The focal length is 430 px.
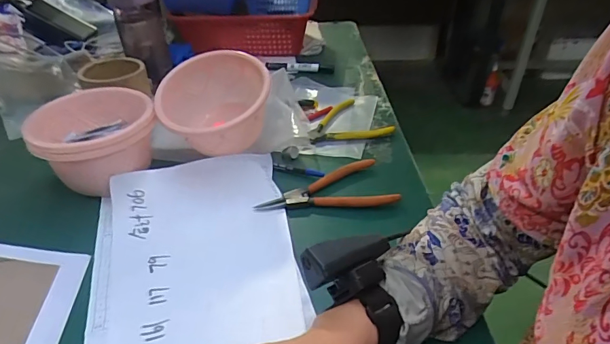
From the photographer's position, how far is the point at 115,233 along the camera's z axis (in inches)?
19.94

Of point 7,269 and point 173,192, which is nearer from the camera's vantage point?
point 7,269

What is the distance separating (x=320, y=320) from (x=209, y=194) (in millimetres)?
276

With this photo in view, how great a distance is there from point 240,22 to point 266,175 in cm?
46.7

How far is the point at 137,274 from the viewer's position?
0.454m

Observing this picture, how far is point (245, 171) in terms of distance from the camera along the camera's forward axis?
578 mm

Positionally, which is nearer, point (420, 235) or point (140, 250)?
point (420, 235)

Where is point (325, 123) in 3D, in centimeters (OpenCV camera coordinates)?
(3.4, -7.9, 69.2)

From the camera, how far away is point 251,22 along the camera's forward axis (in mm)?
902

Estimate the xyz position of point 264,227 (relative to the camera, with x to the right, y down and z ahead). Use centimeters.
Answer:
(-4.8, 6.6, 51.1)

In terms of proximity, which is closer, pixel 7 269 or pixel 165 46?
pixel 7 269

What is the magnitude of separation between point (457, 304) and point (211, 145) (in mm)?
350

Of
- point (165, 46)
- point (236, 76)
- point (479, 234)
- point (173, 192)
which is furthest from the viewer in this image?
point (165, 46)

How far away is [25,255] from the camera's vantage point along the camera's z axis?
17.86 inches

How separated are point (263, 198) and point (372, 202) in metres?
0.138

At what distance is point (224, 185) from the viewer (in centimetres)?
56.0

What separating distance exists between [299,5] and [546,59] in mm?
2181

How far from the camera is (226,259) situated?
18.59 inches

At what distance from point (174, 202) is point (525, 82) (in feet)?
8.009

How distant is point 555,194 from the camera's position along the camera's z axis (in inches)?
11.63

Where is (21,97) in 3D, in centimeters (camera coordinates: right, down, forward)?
(-51.8, -13.6, 78.1)

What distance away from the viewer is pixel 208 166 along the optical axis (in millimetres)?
575

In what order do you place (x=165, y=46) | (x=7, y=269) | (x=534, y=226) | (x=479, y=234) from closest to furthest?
(x=534, y=226) → (x=479, y=234) → (x=7, y=269) → (x=165, y=46)
